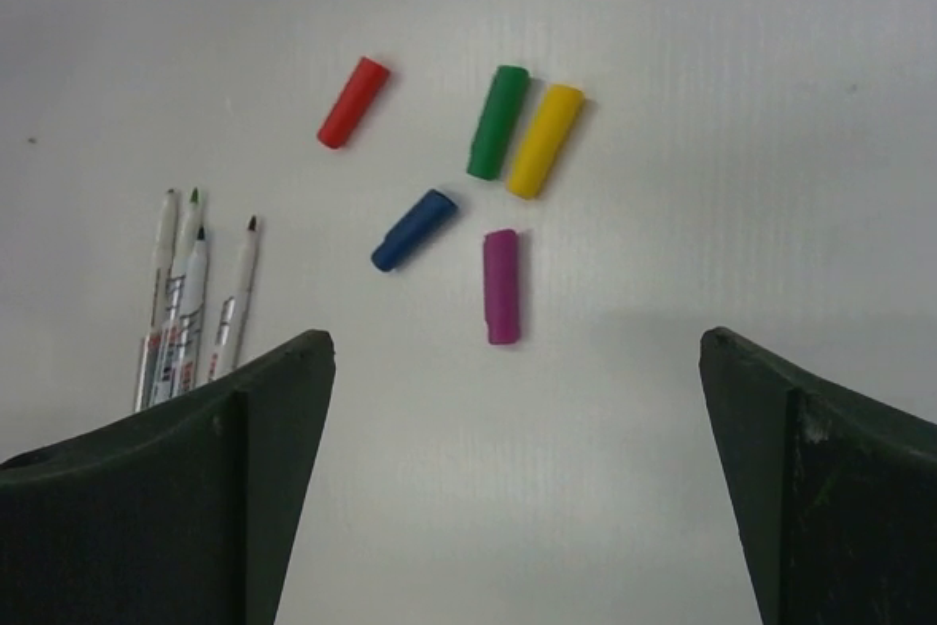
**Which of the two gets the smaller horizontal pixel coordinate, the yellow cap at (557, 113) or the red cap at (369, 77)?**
the red cap

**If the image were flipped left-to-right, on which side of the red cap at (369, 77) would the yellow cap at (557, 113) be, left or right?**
left

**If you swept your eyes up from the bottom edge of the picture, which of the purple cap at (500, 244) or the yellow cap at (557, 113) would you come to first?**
the purple cap

